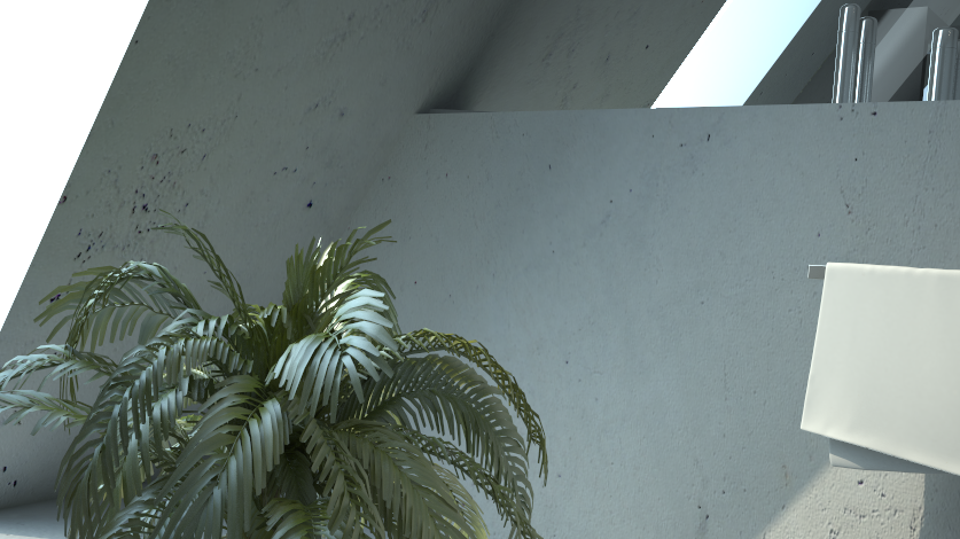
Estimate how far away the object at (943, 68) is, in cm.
219.4
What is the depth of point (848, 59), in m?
2.287
